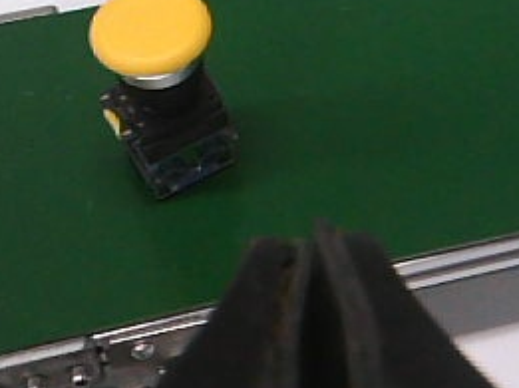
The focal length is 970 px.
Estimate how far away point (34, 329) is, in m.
0.32
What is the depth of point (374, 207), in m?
0.35
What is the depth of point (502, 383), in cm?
37.7
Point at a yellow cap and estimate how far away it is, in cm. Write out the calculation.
Position in the image: (152, 30)
Endpoints: (90, 29), (211, 29)
Apparent span = 211 - 90 = 121 px
Physical span ~ 3.8 cm
Distance = focal length * physical span / apparent span = 970 * 3.8 / 121 = 30.5 cm
